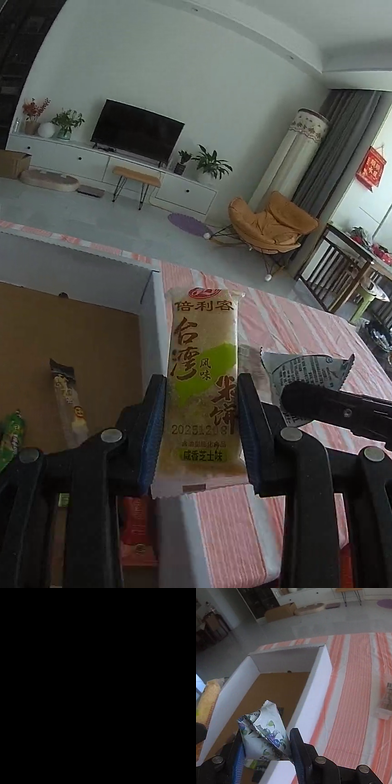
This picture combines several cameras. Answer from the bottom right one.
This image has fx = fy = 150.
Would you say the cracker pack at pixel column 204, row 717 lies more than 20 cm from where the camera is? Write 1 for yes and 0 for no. 0
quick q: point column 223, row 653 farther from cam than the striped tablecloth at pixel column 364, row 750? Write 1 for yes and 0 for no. 1
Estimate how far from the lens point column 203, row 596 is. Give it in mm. 3156 mm
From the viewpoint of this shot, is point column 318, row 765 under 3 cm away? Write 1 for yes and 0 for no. 0
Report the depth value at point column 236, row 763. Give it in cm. 7.1 cm
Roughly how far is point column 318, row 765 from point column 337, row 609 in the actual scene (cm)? 269.0 cm
